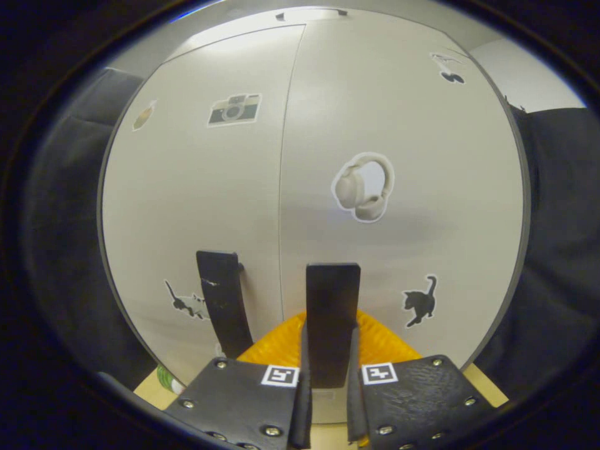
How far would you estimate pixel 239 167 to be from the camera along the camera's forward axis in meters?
0.136

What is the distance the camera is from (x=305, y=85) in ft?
0.418

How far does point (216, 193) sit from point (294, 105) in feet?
0.315

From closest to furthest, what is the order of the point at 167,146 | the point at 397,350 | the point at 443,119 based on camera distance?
the point at 397,350
the point at 443,119
the point at 167,146

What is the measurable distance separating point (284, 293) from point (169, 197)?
13.1cm

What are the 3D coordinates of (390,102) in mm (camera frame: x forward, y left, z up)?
(121, -69, 115)

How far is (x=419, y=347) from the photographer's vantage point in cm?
13.7

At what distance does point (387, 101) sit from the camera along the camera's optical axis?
0.399ft

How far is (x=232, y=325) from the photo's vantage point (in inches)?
4.51

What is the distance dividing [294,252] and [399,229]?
7.7 cm

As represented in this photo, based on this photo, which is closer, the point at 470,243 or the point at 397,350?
the point at 397,350

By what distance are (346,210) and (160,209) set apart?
156mm

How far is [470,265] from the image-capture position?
0.125 meters

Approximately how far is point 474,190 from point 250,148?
0.609ft

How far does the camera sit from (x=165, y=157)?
141 millimetres

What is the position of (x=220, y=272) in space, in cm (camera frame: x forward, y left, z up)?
(11.0, 4.8, -3.2)

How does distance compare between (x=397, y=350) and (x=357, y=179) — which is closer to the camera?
(x=397, y=350)

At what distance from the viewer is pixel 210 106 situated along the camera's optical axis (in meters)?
0.135

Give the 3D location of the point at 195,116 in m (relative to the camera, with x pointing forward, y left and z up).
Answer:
(0.137, 0.098, 0.109)

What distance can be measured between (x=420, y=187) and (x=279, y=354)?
154 millimetres

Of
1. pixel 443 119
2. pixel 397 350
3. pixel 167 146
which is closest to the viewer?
pixel 397 350

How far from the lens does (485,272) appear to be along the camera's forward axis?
0.124m
